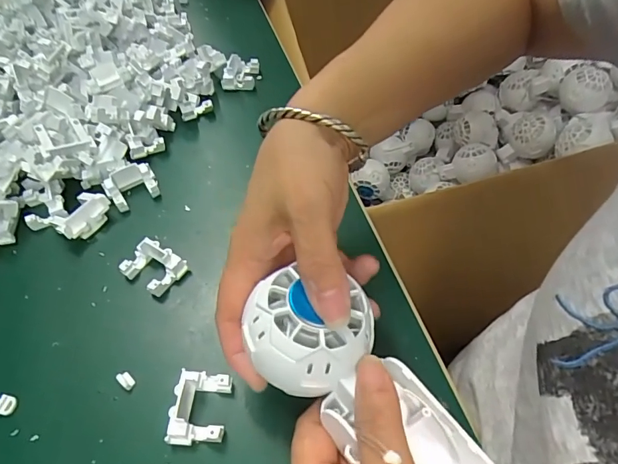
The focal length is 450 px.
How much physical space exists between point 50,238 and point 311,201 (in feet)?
0.77

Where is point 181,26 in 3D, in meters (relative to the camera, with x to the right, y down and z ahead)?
(-0.135, -0.217, 0.472)

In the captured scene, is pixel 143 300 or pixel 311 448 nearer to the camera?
pixel 311 448

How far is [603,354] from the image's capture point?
161 millimetres

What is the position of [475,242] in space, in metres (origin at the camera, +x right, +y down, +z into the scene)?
(0.145, 0.009, 0.390)

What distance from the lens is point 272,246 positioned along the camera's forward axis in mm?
218

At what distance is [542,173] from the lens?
0.37m

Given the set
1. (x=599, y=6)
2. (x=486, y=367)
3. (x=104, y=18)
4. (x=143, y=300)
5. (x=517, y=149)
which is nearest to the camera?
(x=599, y=6)

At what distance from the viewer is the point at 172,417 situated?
239mm

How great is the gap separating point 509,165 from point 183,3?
1.636 feet

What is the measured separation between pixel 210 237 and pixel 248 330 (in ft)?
0.44

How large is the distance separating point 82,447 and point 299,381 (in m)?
0.14

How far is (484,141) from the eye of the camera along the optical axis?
0.68 m

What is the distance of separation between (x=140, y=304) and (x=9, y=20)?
0.32 meters

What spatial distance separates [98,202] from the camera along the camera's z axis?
33.0 cm

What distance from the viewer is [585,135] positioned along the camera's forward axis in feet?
1.82

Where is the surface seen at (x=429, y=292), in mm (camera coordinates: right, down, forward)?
(106, 53, 392)

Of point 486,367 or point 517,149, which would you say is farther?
point 517,149

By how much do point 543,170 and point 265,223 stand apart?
26.6cm

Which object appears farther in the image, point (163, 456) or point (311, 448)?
point (163, 456)

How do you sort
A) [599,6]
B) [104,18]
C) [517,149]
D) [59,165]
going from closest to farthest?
[599,6]
[59,165]
[104,18]
[517,149]

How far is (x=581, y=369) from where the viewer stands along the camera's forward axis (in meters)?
0.17

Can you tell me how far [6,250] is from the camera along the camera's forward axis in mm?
329
